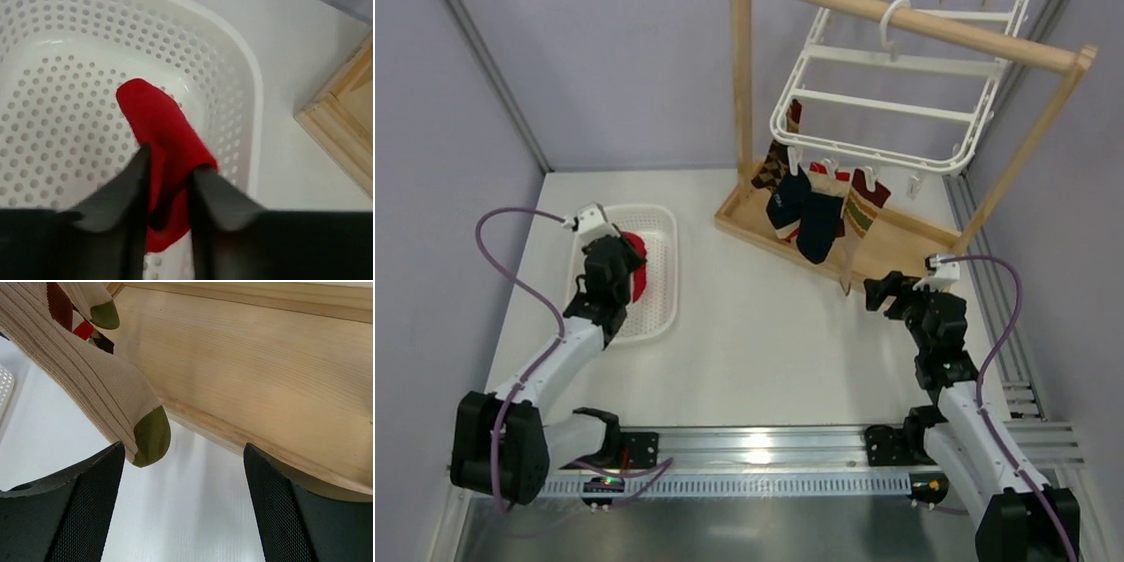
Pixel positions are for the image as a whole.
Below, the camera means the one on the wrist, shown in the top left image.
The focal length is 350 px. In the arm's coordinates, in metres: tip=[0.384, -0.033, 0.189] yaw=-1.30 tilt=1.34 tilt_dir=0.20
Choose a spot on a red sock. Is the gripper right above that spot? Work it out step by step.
Red sock: pixel (161, 132)
Spot straight below the gripper: (167, 154)
Gap right in the picture ~ -0.006 m
Gap up in the picture ~ 0.005 m
Picture right, in the arm's axes = (cos(yaw), sin(yaw)) = (cos(-1.30), sin(-1.30)) = (0.267, -0.964)
Picture up, in the arm's axes = (-sin(yaw), cos(yaw)) = (0.964, 0.267)
Move = gap right * picture right + gap up * picture up = -0.006 * (0.267, -0.964) + 0.005 * (0.964, 0.267) = (0.003, 0.007) m
New position = tip + move = (0.384, -0.033) + (0.003, 0.007) = (0.387, -0.026) m
Distance to move = sqrt(0.003**2 + 0.007**2) = 0.008 m
Lined up (within 0.02 m)? 0.008 < 0.02, so yes
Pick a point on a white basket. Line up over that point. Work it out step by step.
White basket: pixel (26, 76)
Spot straight below the gripper: (167, 154)
Gap right in the picture ~ -0.088 m
Gap up in the picture ~ 0.120 m
Picture right, in the arm's axes = (cos(yaw), sin(yaw)) = (cos(-1.30), sin(-1.30)) = (0.267, -0.964)
Picture up, in the arm's axes = (-sin(yaw), cos(yaw)) = (0.964, 0.267)
Move = gap right * picture right + gap up * picture up = -0.088 * (0.267, -0.964) + 0.120 * (0.964, 0.267) = (0.092, 0.117) m
New position = tip + move = (0.384, -0.033) + (0.092, 0.117) = (0.476, 0.084) m
Distance to move = sqrt(0.092**2 + 0.117**2) = 0.149 m
Lined up already (within 0.02 m)? 0.149 >= 0.02, so no
